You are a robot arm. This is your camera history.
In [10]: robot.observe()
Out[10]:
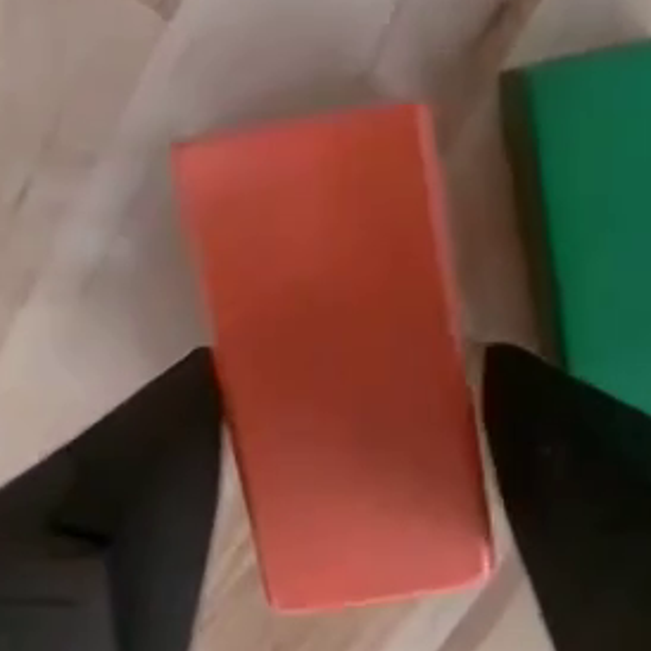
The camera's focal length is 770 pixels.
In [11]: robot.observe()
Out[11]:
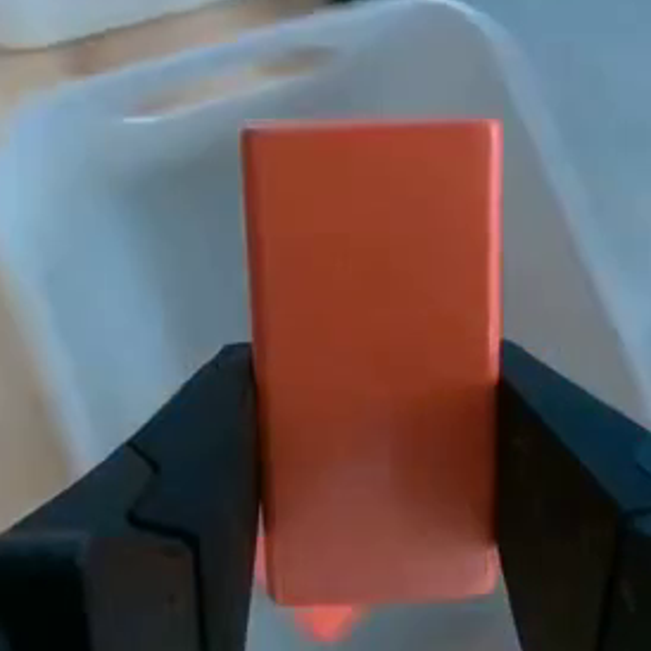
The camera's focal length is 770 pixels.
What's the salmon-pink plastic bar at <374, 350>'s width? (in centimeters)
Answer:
approximately 2.8 cm
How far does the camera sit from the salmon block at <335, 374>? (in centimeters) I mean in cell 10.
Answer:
approximately 9.0 cm
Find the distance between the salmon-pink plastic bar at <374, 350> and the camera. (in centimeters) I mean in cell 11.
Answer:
approximately 8.8 cm
